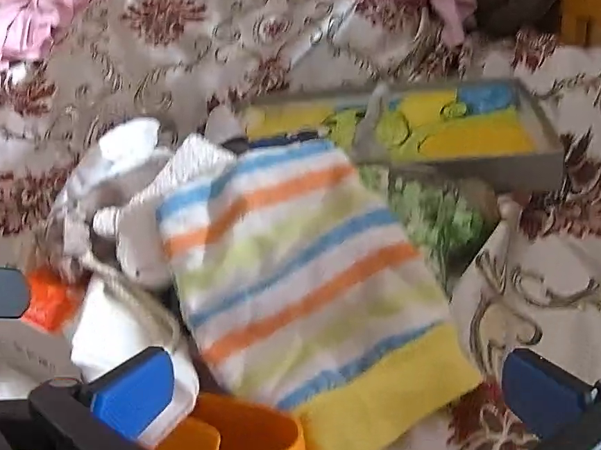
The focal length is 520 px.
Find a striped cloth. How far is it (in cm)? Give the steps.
Pixel: (314, 310)
Opposite edges: (208, 367), (405, 235)
Span in pixels = √((405 − 208)² + (367 − 235)²) = 237 px
True span ≈ 11.9 cm
Distance from the camera = focal length × true span / span in pixels = 520 × 11.9 / 237 = 26.1 cm
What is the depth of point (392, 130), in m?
0.572
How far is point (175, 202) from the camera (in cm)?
27.4
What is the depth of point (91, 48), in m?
0.710
